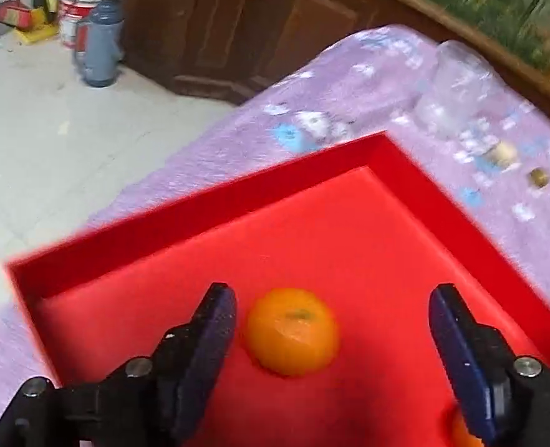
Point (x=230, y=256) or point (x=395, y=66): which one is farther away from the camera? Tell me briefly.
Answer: Point (x=395, y=66) sits farther back.
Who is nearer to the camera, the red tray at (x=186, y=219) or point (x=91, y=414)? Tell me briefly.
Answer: It's point (x=91, y=414).
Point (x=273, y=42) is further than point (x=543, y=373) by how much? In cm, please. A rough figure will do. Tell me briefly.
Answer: Approximately 129 cm.
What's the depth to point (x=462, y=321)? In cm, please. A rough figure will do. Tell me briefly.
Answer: It's 9 cm away.
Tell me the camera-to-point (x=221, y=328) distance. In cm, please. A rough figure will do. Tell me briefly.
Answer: It's about 10 cm away.
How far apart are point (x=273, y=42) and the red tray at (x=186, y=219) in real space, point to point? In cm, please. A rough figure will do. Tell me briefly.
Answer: About 137 cm, straight-line.
